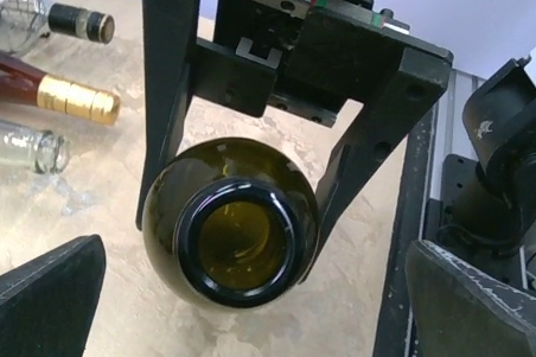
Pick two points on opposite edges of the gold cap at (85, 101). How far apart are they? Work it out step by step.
Actual size ≈ 6.8 cm
Opposite edges: (38, 89), (118, 111)
Size in pixels = √((118 − 38)² + (111 − 89)²) = 83 px
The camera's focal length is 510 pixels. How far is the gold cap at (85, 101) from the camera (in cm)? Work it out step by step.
Depth = focal length × actual size ÷ size in pixels = 510 × 6.8 ÷ 83 = 41.8 cm
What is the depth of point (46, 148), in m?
0.353
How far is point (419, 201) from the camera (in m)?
0.483
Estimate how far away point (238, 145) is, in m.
0.212
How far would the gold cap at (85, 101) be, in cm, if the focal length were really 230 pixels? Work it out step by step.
Depth = focal length × actual size ÷ size in pixels = 230 × 6.8 ÷ 83 = 18.8 cm
